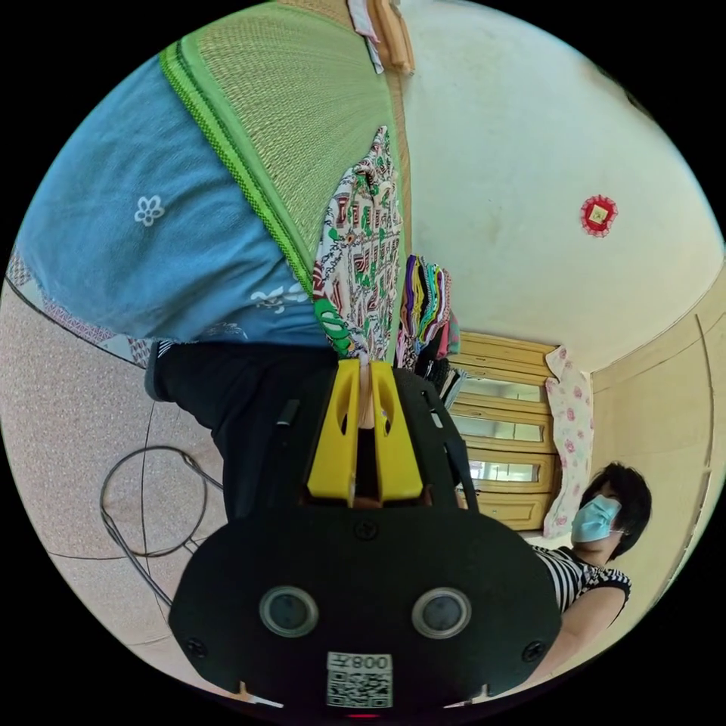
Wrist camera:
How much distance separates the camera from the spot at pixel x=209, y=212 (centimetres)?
12.7
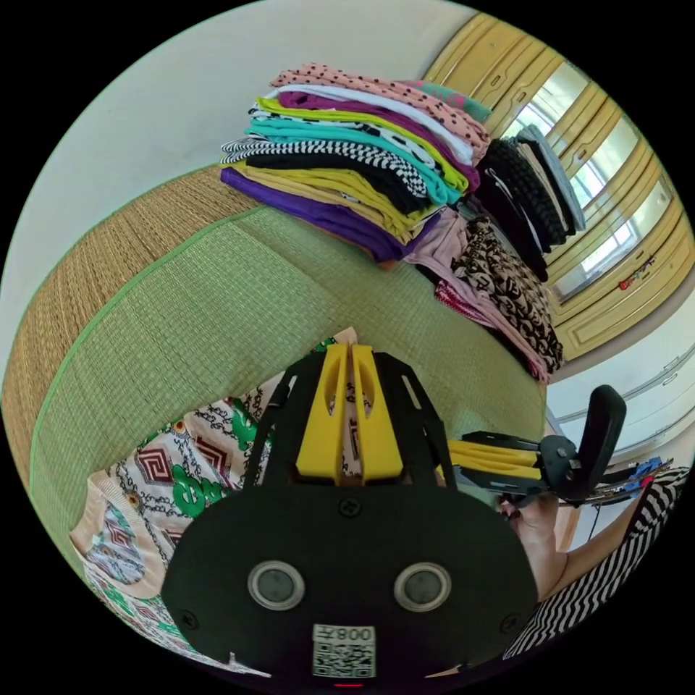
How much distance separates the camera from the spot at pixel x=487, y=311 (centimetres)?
42.7
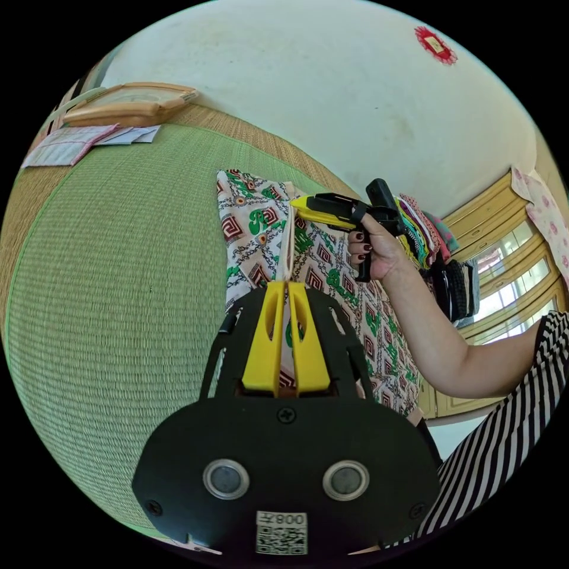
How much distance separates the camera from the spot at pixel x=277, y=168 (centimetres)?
48.0
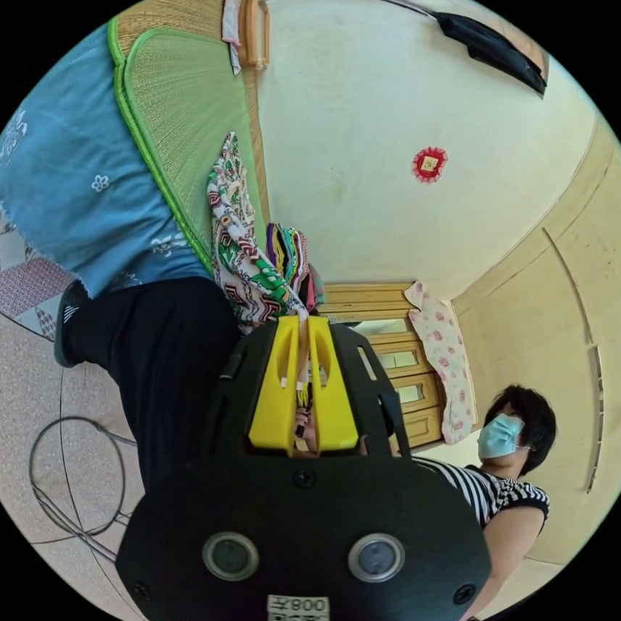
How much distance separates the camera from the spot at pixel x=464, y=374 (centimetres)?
245.2
